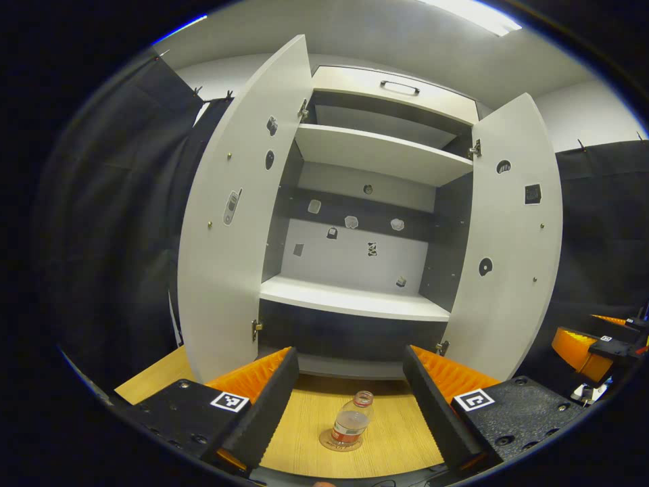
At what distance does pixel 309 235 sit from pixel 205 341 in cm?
53.6

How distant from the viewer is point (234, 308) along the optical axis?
0.322 meters

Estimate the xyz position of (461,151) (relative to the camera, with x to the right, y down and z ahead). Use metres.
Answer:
(0.399, -0.322, 0.499)

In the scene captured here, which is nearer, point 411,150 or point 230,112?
point 230,112

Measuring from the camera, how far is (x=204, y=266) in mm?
231

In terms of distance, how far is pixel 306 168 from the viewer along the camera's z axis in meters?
0.718

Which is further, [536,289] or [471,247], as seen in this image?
[471,247]

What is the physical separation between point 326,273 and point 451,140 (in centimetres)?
68.3

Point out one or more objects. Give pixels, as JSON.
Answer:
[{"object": "bottle", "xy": [351, 423]}, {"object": "wooden table", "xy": [387, 440]}]

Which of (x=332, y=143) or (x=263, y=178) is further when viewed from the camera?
(x=332, y=143)

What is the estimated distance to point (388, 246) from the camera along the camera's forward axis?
2.316 feet

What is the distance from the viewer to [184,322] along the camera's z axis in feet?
0.643

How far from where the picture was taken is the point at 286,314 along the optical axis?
0.683 meters

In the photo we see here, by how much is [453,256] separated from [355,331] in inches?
16.49

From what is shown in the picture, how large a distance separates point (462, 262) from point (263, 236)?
464mm

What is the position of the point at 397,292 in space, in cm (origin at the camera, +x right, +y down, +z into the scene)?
(24.1, 18.6, 67.1)

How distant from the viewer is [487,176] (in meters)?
0.369

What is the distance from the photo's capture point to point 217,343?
260 millimetres
